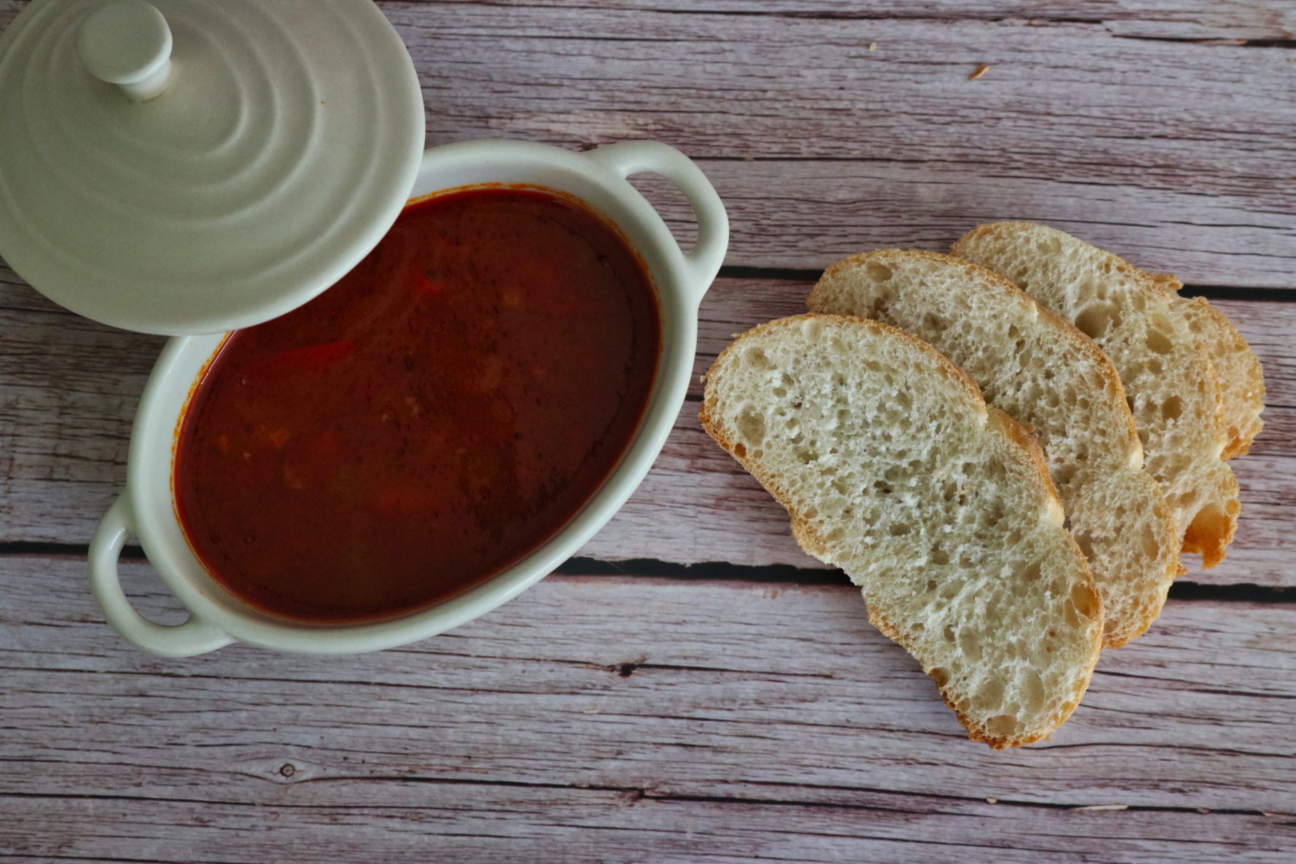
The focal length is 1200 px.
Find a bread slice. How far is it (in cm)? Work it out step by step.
Position in the image: (919, 509)
Edge pixels: (764, 327), (1079, 700)
Size in the image = √((1079 - 764)² + (700 - 327)²) = 488 px
True size ≈ 12.6 cm
Distance from the camera = focal length × true size / size in the image = 1200 × 12.6 / 488 = 31.0 cm
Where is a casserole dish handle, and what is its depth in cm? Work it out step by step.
Position in the image: (691, 189)
Edge pixels: (633, 141), (722, 262)
Size in the image = √((722 - 633)² + (262 - 141)²) = 150 px
True size ≈ 3.6 cm
Distance from the camera = focal length × true size / size in the image = 1200 × 3.6 / 150 = 28.8 cm
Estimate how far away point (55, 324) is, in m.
0.325
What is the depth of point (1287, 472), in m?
0.329
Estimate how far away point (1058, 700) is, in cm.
30.0
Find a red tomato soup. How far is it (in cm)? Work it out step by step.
Position in the image: (419, 411)
Edge pixels: (205, 562), (637, 259)
Size in the image = √((637 - 205)² + (562 - 259)²) = 528 px
True size ≈ 12.8 cm
Distance from the camera = focal length × true size / size in the image = 1200 × 12.8 / 528 = 29.1 cm
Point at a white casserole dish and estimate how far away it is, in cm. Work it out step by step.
Position in the image: (484, 598)
Edge pixels: (116, 628), (717, 198)
Size in the image = √((717 - 116)² + (628 - 198)²) = 739 px
True size ≈ 17.4 cm
Distance from the camera = focal length × true size / size in the image = 1200 × 17.4 / 739 = 28.3 cm
